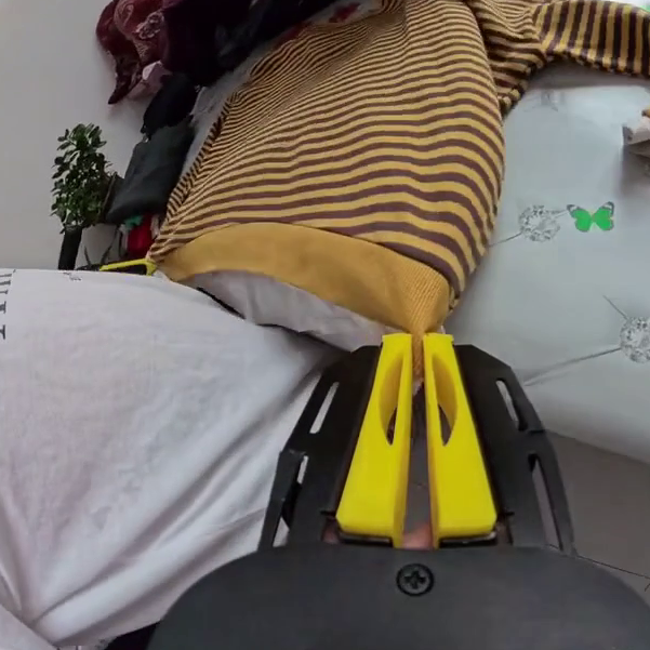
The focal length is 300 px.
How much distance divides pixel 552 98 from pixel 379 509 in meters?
0.268

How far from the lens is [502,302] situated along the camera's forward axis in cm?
15.8

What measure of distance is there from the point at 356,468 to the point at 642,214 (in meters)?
0.201

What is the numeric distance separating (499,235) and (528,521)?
0.169 meters

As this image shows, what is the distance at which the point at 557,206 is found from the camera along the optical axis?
0.458 feet

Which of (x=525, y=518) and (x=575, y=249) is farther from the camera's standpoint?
(x=575, y=249)

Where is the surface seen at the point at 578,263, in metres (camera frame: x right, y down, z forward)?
(0.139, -0.038, 0.129)

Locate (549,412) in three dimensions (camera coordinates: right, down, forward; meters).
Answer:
(0.130, 0.052, 0.140)

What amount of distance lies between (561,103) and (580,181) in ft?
0.238

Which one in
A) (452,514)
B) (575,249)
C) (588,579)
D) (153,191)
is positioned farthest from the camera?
(153,191)

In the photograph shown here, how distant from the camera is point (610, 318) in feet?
0.370

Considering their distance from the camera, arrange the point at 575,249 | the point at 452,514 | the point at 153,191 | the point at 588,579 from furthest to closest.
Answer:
the point at 153,191 → the point at 575,249 → the point at 452,514 → the point at 588,579

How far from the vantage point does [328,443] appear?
0.077 meters

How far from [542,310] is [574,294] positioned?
0.022m

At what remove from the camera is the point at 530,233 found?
0.150 metres

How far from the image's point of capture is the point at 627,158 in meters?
0.107

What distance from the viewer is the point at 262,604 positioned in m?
0.041

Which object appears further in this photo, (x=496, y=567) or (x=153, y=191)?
(x=153, y=191)

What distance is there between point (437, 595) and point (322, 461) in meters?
0.042

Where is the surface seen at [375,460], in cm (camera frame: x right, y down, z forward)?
(1.1, 3.3, 6.9)

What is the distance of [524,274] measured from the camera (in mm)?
150

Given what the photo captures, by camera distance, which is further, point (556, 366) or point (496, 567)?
point (556, 366)

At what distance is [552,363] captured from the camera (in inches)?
5.32
